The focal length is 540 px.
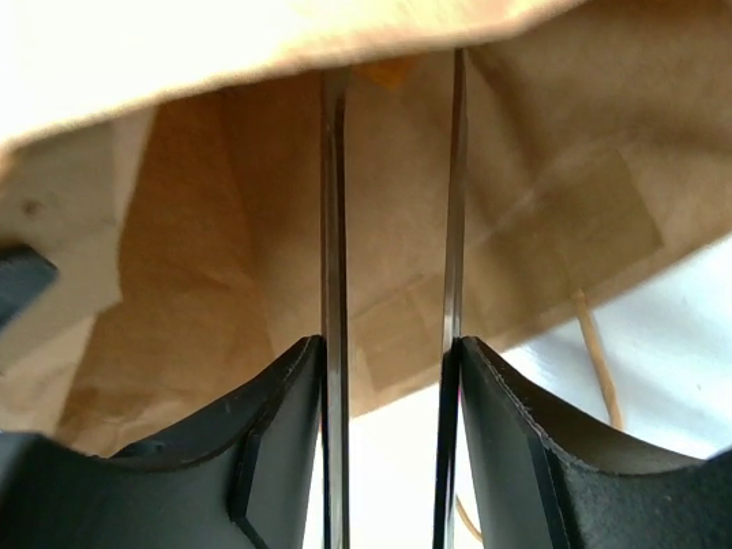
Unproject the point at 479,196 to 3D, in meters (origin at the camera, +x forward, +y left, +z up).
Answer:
(0.238, -0.051, 0.035)

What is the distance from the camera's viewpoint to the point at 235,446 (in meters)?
0.074

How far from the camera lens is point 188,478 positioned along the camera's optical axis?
0.172 ft

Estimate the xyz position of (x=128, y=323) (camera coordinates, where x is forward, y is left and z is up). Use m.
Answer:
(0.242, 0.104, -0.022)

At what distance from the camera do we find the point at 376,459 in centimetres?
27.7

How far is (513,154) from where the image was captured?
0.742ft

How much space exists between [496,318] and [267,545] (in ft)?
0.546

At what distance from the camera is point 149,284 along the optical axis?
0.260 metres

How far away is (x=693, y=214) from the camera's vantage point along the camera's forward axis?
0.183 metres

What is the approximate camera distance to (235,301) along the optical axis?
29.9 cm

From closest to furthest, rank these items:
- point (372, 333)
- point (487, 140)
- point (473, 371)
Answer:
point (473, 371)
point (487, 140)
point (372, 333)

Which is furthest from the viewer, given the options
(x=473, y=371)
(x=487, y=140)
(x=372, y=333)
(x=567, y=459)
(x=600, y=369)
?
(x=372, y=333)

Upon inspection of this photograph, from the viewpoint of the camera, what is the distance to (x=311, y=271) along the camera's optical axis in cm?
30.5

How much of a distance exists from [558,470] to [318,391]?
0.080 m

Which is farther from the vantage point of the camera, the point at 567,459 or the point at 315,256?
the point at 315,256

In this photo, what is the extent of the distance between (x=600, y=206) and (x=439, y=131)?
84 millimetres

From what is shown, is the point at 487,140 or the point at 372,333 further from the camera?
the point at 372,333

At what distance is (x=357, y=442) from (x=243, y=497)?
0.734ft

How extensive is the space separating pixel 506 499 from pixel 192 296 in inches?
8.60

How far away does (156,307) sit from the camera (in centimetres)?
25.8

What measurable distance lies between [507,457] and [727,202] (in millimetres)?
141

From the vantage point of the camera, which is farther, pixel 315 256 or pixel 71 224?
pixel 315 256

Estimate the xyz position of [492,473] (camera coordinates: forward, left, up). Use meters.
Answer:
(0.106, -0.025, -0.040)
